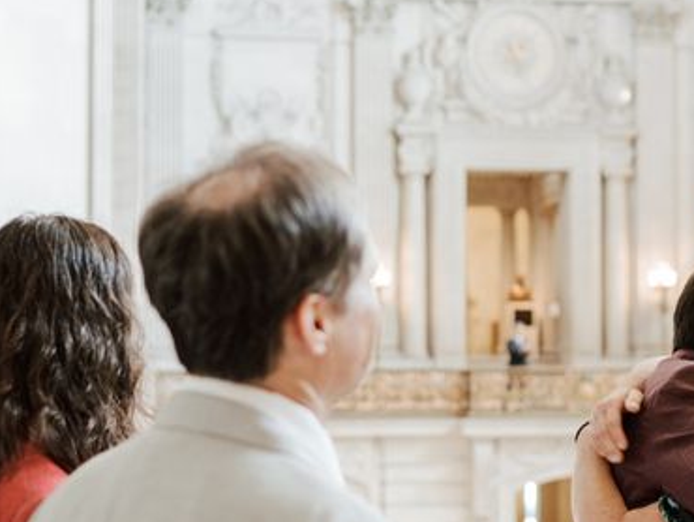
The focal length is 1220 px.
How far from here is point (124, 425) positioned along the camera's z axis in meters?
2.31

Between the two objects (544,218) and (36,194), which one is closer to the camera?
(36,194)

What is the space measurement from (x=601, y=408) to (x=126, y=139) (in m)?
15.7

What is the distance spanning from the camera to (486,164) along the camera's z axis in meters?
20.6

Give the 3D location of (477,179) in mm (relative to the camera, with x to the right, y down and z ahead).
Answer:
(2650, -1652, 24777)

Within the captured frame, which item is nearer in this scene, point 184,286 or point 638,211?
point 184,286

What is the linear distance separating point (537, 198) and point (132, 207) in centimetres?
918

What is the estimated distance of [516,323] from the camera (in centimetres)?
2144

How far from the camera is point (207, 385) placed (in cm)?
151

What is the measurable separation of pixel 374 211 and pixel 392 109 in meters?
1.74

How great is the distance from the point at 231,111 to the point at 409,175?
3.16 metres

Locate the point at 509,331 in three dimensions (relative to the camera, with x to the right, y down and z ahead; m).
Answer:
(3.09, 1.34, 23.08)

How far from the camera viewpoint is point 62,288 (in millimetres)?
2223

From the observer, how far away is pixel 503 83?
68.1ft

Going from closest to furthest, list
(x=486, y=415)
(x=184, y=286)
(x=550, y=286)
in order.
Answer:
(x=184, y=286) < (x=486, y=415) < (x=550, y=286)

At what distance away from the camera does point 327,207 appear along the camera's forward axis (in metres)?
1.50

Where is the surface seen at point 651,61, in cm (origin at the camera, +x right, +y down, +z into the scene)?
(524, -343, 2100)

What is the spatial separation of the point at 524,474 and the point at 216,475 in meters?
16.9

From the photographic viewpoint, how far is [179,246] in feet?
4.98

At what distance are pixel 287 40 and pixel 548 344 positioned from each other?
7122mm

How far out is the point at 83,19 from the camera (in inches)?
553

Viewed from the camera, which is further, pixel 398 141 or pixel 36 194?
pixel 398 141

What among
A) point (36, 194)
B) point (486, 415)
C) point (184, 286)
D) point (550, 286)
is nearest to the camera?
point (184, 286)
